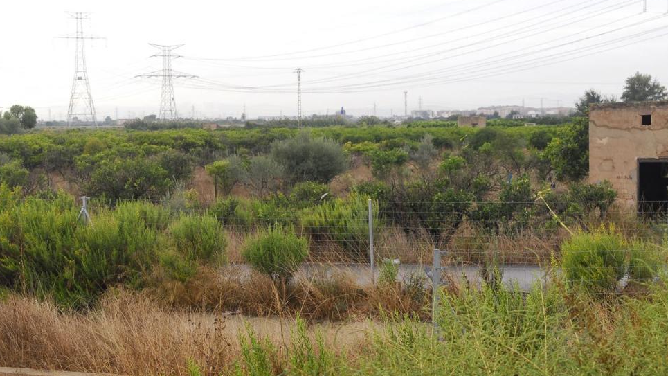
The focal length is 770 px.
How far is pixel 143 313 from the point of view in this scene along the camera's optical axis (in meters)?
7.24

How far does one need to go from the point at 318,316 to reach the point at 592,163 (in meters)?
9.21

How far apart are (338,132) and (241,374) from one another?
4705 cm

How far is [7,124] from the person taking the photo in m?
60.1

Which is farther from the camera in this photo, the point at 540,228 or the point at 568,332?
the point at 540,228

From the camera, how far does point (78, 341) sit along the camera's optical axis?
6.76 m

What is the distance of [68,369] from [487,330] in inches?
175

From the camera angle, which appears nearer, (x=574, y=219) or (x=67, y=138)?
(x=574, y=219)

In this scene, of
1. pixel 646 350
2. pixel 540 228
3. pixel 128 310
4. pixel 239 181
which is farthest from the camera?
pixel 239 181

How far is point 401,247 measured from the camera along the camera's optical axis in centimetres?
1113

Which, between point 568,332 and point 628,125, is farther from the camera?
point 628,125

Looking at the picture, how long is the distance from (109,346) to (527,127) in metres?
55.8

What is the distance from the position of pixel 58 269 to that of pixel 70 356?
8.38ft

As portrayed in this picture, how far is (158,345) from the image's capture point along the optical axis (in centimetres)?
581

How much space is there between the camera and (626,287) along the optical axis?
702cm

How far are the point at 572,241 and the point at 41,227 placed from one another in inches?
254

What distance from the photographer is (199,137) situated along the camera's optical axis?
4165 centimetres

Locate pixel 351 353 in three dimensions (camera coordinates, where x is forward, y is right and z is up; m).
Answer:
(4.87, 0.11, -1.05)

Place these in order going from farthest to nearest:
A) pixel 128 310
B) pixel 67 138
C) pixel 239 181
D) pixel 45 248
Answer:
pixel 67 138 → pixel 239 181 → pixel 45 248 → pixel 128 310

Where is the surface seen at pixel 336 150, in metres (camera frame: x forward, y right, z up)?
(26.27, 0.07, 1.28)

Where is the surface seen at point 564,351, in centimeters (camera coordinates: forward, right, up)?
(313, 94, -67)

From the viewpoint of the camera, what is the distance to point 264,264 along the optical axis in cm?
977

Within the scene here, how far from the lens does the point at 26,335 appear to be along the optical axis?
7248 millimetres
